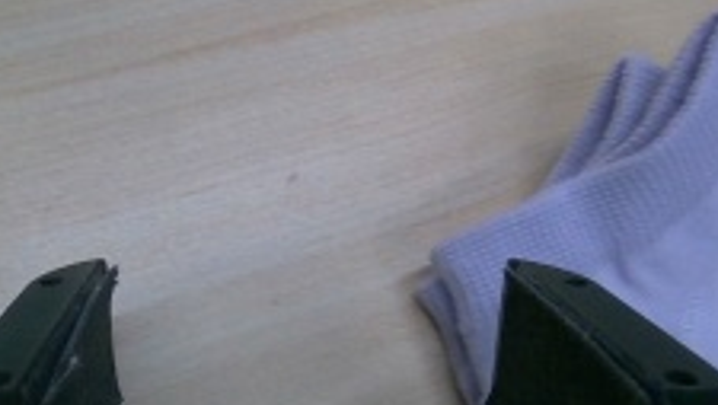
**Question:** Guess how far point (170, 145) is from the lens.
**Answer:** Estimated at 13 centimetres.

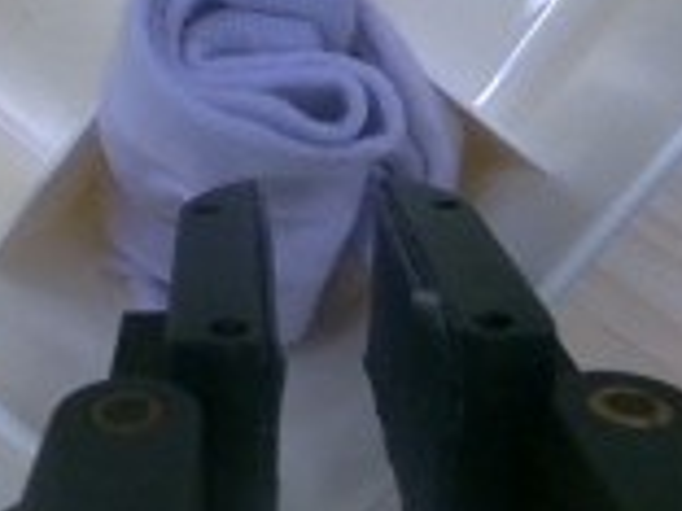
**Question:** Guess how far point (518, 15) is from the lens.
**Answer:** Estimated at 18 centimetres.

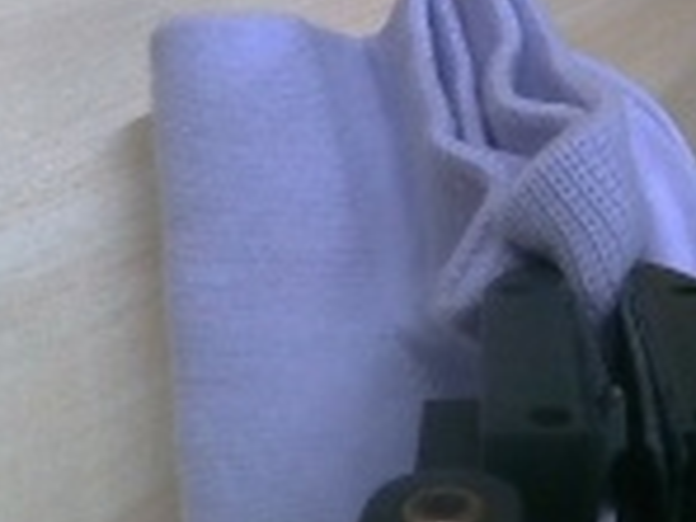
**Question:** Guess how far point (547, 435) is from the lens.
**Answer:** Estimated at 8 centimetres.

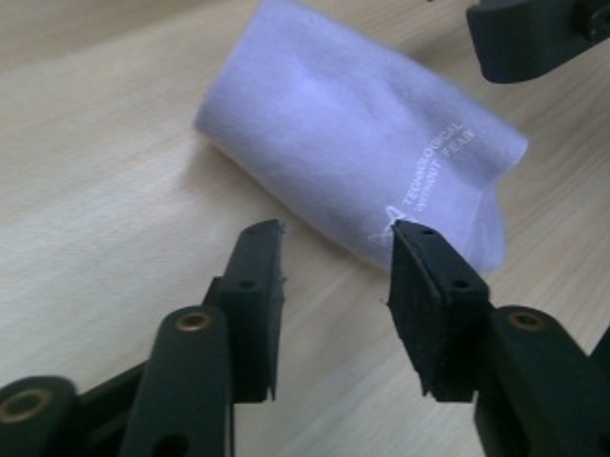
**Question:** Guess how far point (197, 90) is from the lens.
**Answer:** Estimated at 13 centimetres.

